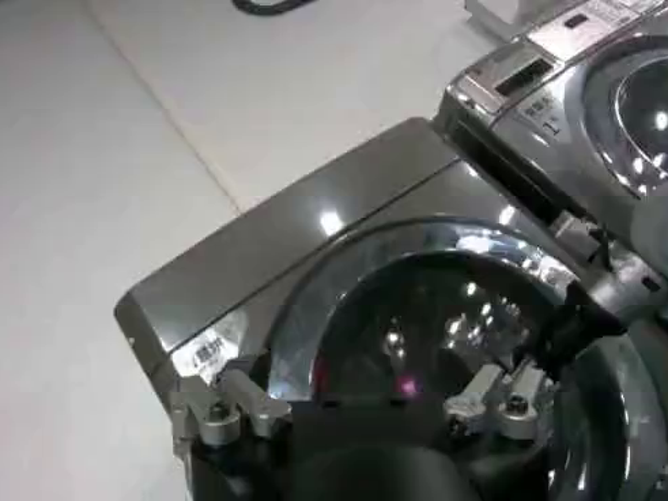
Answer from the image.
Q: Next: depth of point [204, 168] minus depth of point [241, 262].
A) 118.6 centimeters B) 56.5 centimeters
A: A)
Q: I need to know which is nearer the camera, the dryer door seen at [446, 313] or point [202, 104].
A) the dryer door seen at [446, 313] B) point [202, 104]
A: A)
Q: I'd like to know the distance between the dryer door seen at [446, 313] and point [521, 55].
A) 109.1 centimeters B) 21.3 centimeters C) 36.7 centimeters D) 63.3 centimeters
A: D)
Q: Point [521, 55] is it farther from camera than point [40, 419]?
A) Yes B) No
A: B)
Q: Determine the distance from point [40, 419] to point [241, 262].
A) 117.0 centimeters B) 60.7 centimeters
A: A)
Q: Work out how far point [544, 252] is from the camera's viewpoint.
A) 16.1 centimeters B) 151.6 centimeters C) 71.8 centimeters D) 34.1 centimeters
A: C)
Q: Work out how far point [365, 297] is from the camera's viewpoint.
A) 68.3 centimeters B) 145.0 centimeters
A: A)
